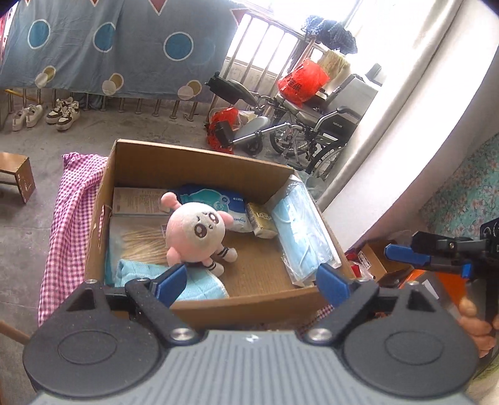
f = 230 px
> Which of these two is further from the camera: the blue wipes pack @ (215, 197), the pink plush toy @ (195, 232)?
The blue wipes pack.
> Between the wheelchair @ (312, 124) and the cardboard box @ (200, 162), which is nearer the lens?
The cardboard box.
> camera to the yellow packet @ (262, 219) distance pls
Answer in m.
Approx. 0.470 meters.
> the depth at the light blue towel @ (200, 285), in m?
Approx. 0.310 meters.
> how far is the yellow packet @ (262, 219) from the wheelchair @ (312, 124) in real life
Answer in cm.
Approx. 96.3 centimeters.
